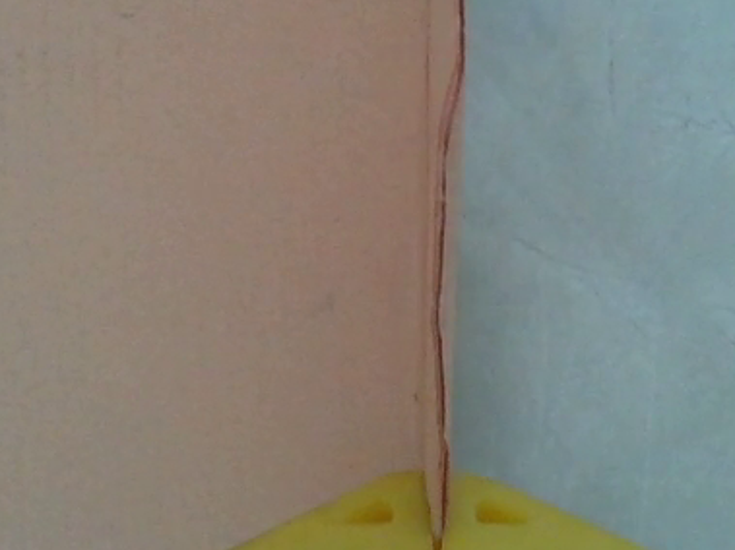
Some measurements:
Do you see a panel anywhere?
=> yes
